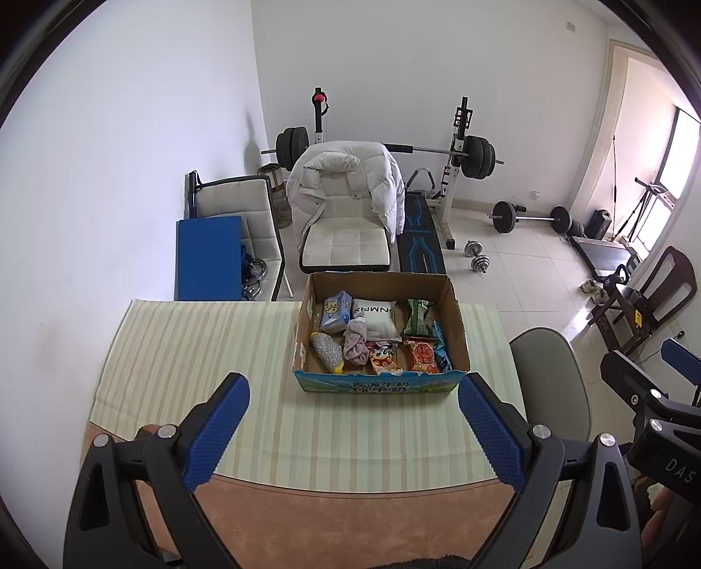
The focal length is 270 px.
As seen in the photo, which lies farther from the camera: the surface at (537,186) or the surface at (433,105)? surface at (537,186)
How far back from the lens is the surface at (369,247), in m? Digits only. 1.30
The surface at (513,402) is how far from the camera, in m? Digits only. 0.52
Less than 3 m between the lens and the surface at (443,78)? Yes.
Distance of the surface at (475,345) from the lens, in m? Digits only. 0.62
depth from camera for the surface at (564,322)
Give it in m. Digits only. 1.42
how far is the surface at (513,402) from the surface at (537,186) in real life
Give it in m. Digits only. 2.30
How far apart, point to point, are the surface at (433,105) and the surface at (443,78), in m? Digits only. 0.24
